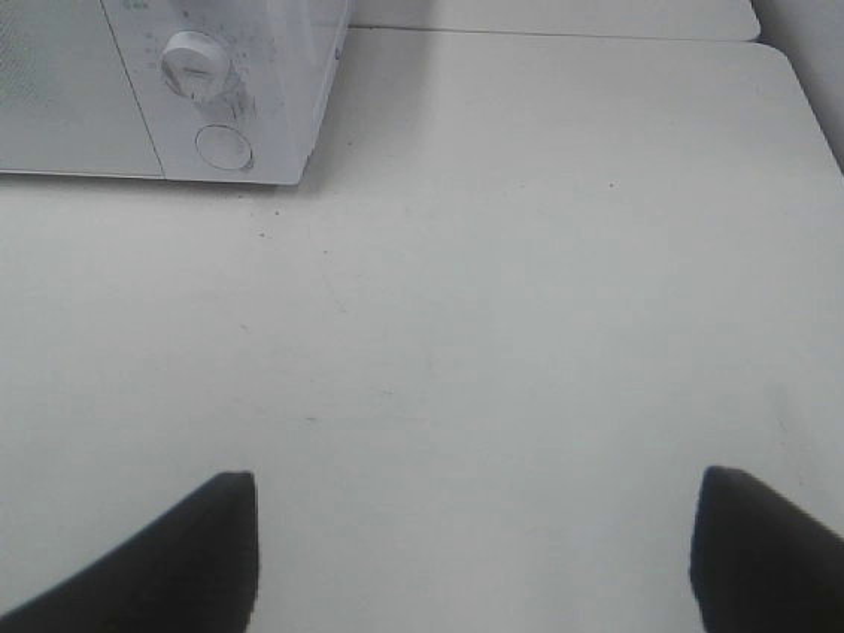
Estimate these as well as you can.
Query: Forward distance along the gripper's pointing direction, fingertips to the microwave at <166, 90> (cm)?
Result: Approximately 38.6 centimetres.
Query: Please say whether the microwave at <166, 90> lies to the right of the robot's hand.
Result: No.
